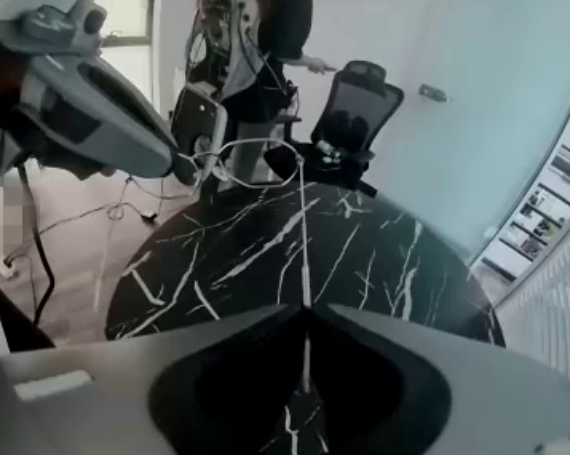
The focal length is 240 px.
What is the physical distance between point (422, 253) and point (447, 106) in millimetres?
1275

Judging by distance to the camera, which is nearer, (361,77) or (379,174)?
(361,77)

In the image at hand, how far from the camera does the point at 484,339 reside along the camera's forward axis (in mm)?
388

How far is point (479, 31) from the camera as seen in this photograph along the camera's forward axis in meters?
0.852

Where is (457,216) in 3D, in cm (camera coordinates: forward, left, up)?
(148.8, -124.3, 4.5)

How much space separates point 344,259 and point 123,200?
5.753ft

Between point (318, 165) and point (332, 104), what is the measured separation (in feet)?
1.613

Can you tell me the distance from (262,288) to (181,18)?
10.000ft

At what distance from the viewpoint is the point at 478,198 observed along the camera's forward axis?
1328 mm

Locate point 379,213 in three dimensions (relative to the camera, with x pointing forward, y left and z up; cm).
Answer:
(67.6, -27.8, 3.8)

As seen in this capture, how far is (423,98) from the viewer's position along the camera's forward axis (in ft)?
4.289

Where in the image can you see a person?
[267,24]

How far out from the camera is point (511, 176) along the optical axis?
1106 mm

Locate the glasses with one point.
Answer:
[302, 246]

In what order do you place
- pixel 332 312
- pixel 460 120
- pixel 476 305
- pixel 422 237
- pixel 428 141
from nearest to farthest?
pixel 332 312
pixel 476 305
pixel 422 237
pixel 460 120
pixel 428 141

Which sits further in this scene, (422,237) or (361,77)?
(361,77)

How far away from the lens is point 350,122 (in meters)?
1.472

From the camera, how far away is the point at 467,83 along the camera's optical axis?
1.066 meters

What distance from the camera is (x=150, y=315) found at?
38.7 centimetres
